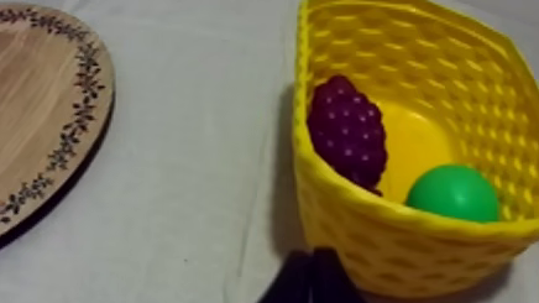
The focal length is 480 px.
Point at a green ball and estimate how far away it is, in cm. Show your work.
Position in the image: (454, 193)
Opposite edges: (414, 184), (499, 198)
Size in pixels = √((499 − 414)² + (198 − 184)²) = 86 px
Real size ≈ 5.9 cm
Distance from the camera = focal length × real size / size in pixels = 480 × 5.9 / 86 = 32.9 cm
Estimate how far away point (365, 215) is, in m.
0.219
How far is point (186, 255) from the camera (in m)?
0.285
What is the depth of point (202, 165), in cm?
33.7
